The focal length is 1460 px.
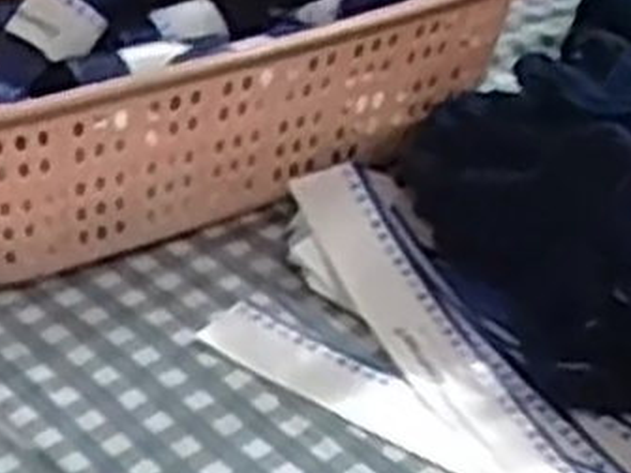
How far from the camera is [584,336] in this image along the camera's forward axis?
0.59m

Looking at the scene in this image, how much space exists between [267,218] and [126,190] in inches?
3.48

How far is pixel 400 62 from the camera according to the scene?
0.68 meters

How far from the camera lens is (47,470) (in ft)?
1.79

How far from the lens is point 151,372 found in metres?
0.60

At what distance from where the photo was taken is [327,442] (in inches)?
22.27

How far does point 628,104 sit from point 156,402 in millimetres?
226

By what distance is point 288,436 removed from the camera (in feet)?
1.87

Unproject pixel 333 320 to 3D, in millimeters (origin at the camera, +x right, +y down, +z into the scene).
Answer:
(8, 36, 628)

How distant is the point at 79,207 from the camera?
0.62 meters

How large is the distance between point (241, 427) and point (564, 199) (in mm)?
157

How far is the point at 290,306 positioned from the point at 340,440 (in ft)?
0.28

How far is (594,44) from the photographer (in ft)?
2.07

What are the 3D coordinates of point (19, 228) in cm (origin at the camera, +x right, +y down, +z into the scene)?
(-12.4, -0.3, 61.2)

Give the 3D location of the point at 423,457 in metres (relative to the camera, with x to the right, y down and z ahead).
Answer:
(0.042, 0.086, 0.561)

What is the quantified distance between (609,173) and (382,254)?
0.12 metres

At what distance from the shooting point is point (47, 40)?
28.98 inches
